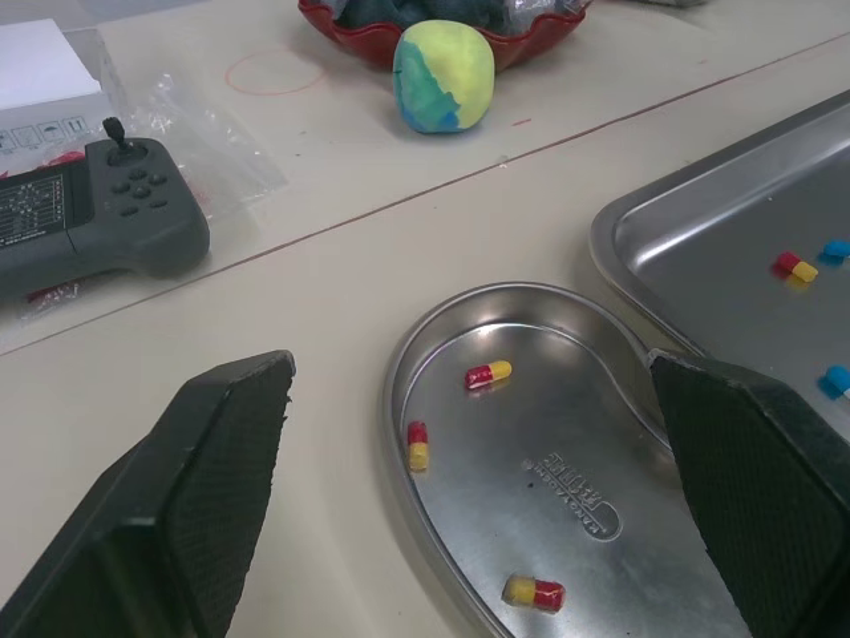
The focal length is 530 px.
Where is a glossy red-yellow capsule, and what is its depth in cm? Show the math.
Location: (417, 432)
Endpoints: (418, 422), (418, 471)
Apparent span = 471 − 422 = 49 px
Real span ≈ 1.9 cm
Depth = focal length × real span / apparent span = 530 × 1.9 / 49 = 20.6 cm
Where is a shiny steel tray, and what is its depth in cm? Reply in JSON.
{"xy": [550, 481], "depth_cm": 19.5}
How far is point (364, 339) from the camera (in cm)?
23.6
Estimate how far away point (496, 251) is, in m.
0.273
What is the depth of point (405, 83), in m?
0.324
